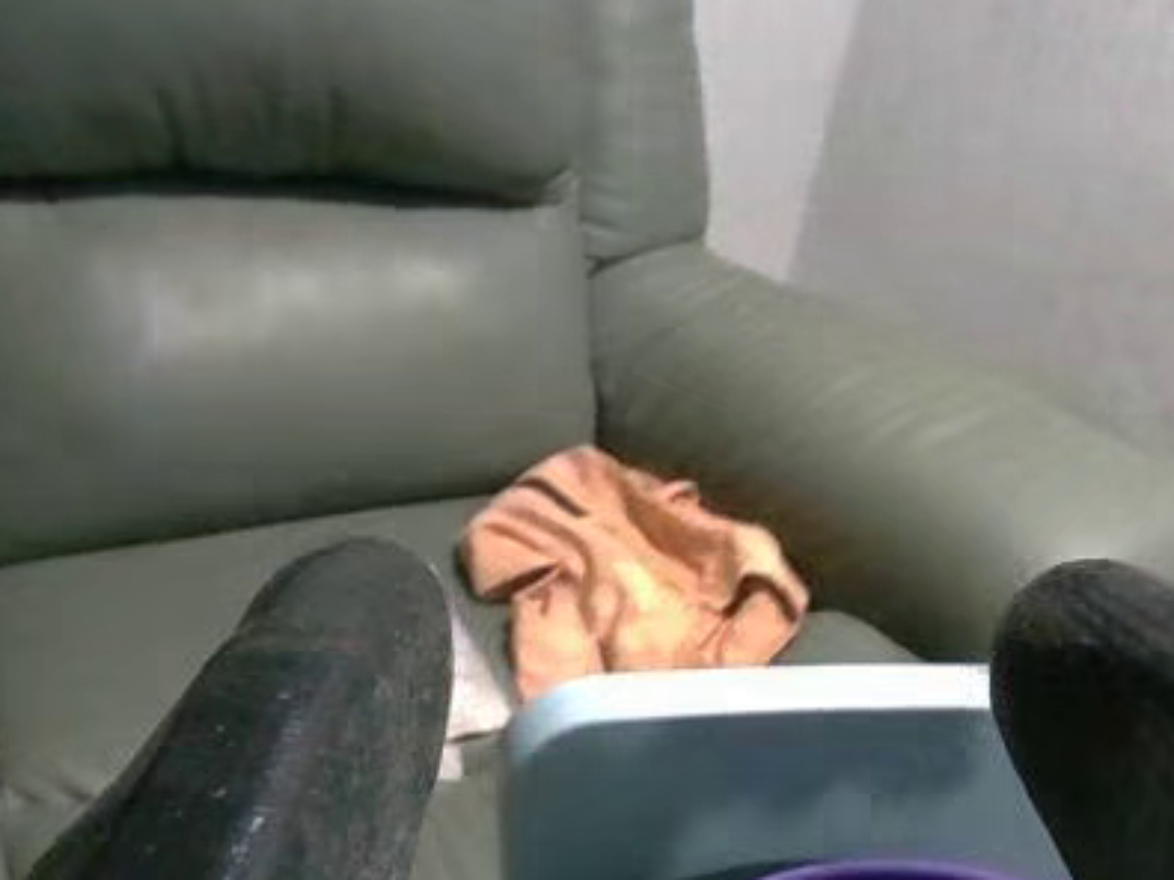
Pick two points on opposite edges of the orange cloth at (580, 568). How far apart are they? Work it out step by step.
Real size ≈ 21.8 cm
Endpoints: (472, 584), (775, 540)
Size in the image = √((775 − 472)² + (584 − 540)²) = 306 px
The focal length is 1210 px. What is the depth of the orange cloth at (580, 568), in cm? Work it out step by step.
Distance from the camera = focal length × real size ÷ size in the image = 1210 × 21.8 ÷ 306 = 86.2 cm
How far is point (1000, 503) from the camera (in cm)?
84.2
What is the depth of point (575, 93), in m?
1.036
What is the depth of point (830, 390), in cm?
94.0
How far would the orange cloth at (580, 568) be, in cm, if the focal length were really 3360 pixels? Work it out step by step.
Distance from the camera = focal length × real size ÷ size in the image = 3360 × 21.8 ÷ 306 = 239.4 cm
